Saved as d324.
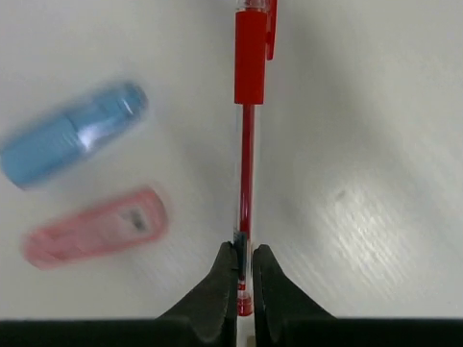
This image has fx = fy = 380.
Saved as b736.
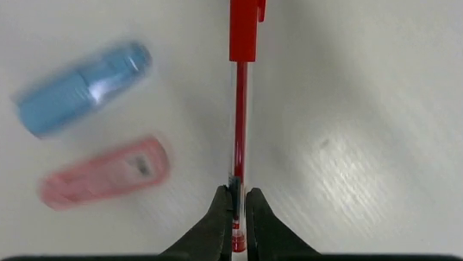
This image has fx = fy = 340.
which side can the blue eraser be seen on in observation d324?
left

